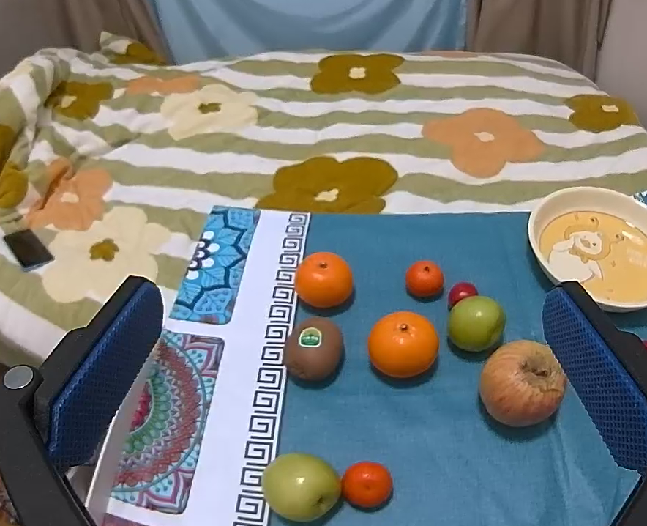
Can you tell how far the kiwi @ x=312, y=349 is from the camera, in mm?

380 millimeters

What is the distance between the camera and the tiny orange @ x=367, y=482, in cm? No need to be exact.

30 centimeters

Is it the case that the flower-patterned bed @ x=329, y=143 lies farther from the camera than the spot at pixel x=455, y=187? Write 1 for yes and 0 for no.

1

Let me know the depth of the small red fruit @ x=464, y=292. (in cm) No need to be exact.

43 centimeters

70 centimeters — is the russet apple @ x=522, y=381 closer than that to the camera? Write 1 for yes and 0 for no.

1

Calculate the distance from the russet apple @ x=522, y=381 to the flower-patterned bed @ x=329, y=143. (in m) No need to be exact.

0.80 meters

